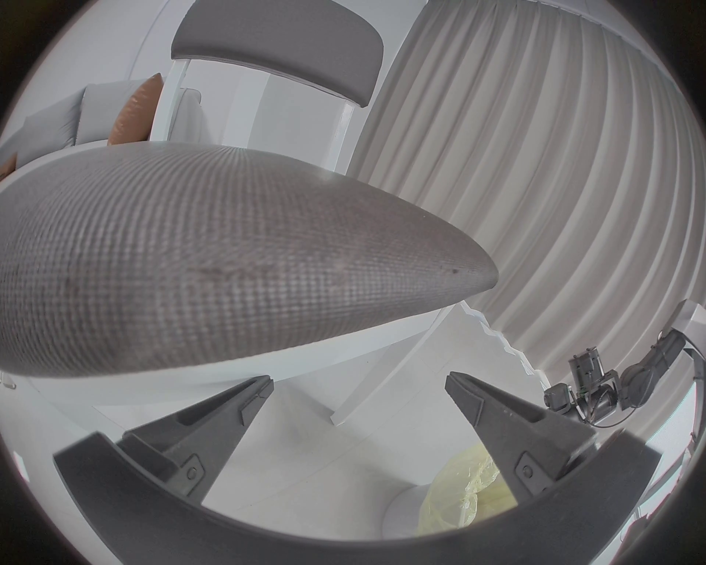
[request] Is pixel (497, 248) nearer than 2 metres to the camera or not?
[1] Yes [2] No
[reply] [1]
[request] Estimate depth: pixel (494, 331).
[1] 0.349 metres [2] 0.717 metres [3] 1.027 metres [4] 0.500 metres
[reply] [3]
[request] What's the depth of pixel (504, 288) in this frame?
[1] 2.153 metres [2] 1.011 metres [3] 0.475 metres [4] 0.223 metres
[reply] [2]
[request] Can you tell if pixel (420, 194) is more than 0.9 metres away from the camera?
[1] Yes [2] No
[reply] [1]
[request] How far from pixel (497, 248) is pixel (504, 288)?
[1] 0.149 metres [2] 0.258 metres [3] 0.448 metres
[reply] [2]
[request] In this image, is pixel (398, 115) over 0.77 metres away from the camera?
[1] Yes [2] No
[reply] [1]
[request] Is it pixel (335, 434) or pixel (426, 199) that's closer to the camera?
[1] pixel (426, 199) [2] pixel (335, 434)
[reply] [2]
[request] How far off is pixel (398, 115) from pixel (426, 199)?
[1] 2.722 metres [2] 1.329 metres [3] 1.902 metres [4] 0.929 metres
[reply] [4]
